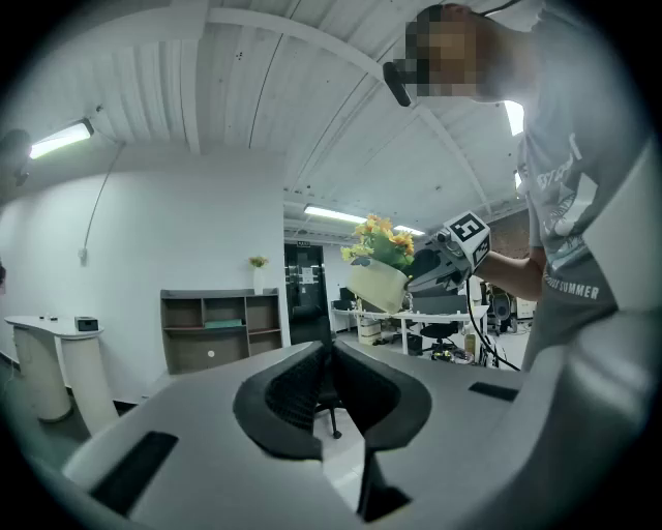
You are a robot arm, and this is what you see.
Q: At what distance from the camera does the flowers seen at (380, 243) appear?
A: Roughly 280mm.
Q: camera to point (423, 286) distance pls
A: Maybe 266mm.
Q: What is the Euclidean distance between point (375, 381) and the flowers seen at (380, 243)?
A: Somewhere around 245mm.
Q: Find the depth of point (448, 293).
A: I'd estimate 1453mm.
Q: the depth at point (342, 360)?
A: It's 91mm away.
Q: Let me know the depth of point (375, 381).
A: Close to 66mm.
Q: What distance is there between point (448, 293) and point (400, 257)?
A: It's about 1665mm.
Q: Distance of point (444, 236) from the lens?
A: It's roughly 260mm from the lens.
